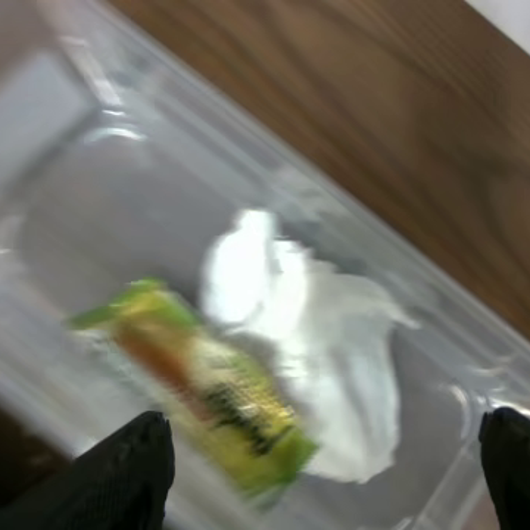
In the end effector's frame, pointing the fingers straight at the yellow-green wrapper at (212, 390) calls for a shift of 2.1 inches to the left and 3.3 inches down.
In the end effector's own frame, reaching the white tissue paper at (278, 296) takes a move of 0.9 inches to the left, 2.0 inches down and 5.8 inches forward.
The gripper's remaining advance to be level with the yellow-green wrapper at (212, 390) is 4.3 inches.
